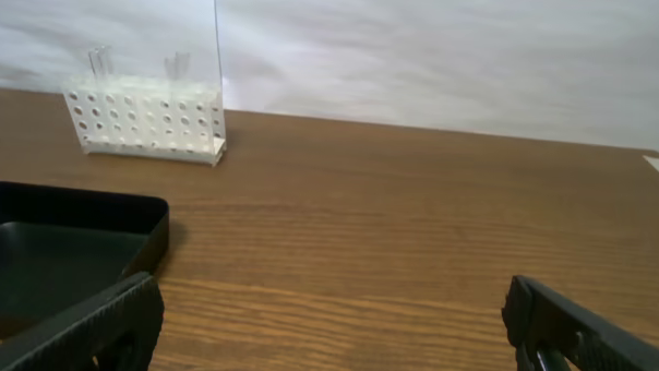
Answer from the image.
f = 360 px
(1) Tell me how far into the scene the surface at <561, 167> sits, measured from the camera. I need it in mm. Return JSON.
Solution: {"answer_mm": 554}
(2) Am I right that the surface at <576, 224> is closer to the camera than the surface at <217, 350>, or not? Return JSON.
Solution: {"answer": false}
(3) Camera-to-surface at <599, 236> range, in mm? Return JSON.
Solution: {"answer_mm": 414}
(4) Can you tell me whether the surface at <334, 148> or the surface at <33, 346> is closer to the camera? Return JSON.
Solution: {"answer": "surface at <33, 346>"}
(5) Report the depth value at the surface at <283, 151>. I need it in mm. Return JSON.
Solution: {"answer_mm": 521}
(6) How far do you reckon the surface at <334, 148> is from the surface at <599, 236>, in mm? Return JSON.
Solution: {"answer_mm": 353}
